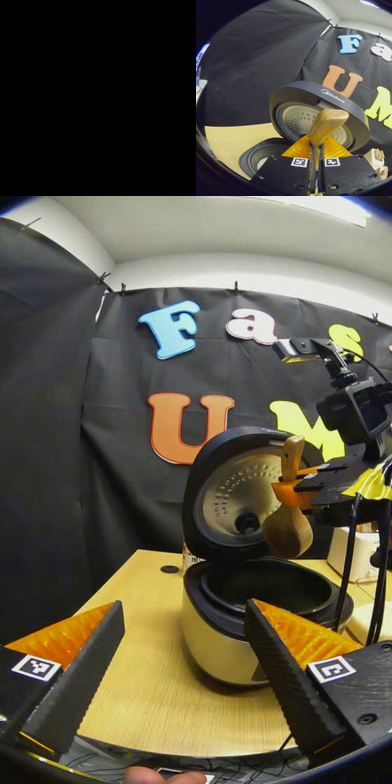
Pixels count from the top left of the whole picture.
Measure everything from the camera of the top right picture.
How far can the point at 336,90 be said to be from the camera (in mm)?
650

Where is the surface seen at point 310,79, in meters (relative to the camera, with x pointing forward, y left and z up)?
(0.760, -0.148, 0.194)

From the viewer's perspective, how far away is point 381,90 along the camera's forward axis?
432 millimetres

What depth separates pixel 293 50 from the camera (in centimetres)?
71.2

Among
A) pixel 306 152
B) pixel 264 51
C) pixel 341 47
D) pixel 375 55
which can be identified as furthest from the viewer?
pixel 264 51

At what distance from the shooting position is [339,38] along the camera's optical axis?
622mm

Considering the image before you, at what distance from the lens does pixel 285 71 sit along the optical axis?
2.526 ft

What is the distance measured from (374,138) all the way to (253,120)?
1.268 meters

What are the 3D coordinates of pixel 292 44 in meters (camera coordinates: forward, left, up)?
(0.696, 0.049, 0.572)

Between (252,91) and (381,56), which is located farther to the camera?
(252,91)

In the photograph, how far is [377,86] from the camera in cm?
45.4

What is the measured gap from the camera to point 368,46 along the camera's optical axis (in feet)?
1.495

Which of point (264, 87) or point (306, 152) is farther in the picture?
point (264, 87)

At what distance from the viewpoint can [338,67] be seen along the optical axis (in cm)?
63.7

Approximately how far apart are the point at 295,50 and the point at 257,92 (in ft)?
1.949

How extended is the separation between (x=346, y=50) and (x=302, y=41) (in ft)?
1.417

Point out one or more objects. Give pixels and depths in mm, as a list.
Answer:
- spoon handle (327, 124): 76 mm

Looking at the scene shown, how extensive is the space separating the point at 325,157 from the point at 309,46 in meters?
0.943
